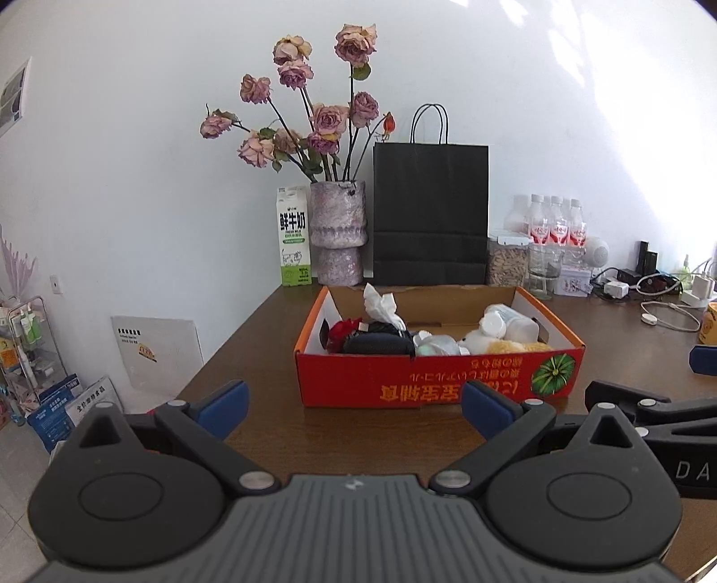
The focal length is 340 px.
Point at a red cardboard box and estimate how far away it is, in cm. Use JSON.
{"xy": [439, 381], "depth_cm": 33.2}
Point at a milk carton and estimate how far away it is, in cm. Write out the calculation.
Pixel: (294, 238)
Opposite edges: (279, 236), (309, 235)
Apparent span = √((309 − 279)² + (236 − 235)²) = 30 px
Real span ≈ 7.0 cm
Depth = focal length × real span ÷ apparent span = 340 × 7.0 ÷ 30 = 79.3 cm
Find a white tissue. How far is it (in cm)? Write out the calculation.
Pixel: (381, 307)
Opposite edges: (380, 321), (392, 294)
Apparent span = √((392 − 380)² + (321 − 294)²) = 30 px
Real span ≈ 3.7 cm
Depth = focal length × real span ÷ apparent span = 340 × 3.7 ÷ 30 = 41.9 cm
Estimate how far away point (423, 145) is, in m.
0.659
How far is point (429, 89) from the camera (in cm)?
68.3
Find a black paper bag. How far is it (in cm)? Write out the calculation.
Pixel: (430, 215)
Opposite edges: (373, 213), (488, 216)
Apparent span = √((488 − 373)² + (216 − 213)²) = 115 px
Real span ≈ 24.9 cm
Depth = focal length × real span ÷ apparent span = 340 × 24.9 ÷ 115 = 73.6 cm
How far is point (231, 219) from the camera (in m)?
0.855
